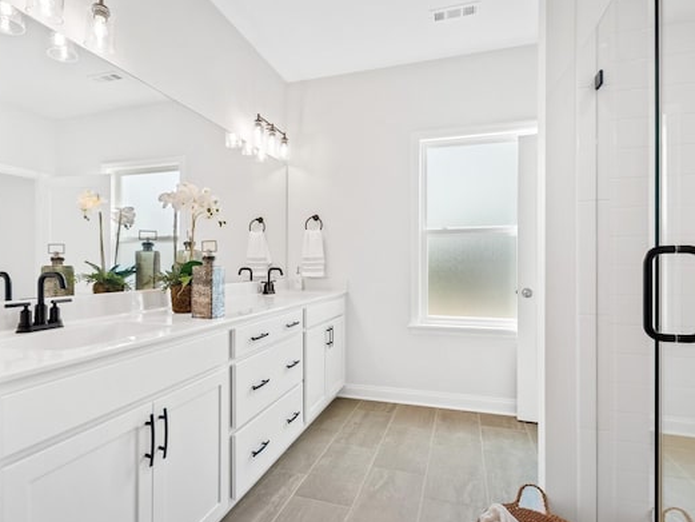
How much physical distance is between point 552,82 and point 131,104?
1.86m

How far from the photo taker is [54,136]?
1520 mm

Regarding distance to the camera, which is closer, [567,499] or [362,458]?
[567,499]

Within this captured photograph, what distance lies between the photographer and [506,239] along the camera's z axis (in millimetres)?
3202

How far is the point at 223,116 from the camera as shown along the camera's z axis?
8.58 ft

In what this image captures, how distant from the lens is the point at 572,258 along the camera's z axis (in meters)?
1.67

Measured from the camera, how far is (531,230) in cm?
299

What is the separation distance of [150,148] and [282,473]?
1815mm

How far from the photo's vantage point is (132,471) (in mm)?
1182

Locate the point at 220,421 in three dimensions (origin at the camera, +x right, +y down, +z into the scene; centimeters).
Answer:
(-51, 64, 160)

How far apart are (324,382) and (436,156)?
76.8 inches

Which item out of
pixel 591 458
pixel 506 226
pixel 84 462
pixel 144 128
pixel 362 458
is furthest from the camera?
pixel 506 226

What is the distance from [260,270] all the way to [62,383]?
219 cm

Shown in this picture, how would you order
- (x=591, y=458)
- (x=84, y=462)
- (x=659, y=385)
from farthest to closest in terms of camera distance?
(x=591, y=458)
(x=659, y=385)
(x=84, y=462)

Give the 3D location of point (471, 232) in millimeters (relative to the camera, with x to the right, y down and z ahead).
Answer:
(960, -221, 3260)

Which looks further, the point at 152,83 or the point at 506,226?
the point at 506,226

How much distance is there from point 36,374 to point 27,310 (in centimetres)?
60

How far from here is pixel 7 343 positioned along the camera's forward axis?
1.17 m

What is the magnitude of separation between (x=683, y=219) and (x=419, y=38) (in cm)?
239

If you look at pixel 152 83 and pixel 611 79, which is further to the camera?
pixel 152 83

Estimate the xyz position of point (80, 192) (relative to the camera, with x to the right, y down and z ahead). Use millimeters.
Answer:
(-1126, -288, 1651)

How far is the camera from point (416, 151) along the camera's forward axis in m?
3.27

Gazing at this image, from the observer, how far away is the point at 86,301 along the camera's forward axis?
1654 millimetres
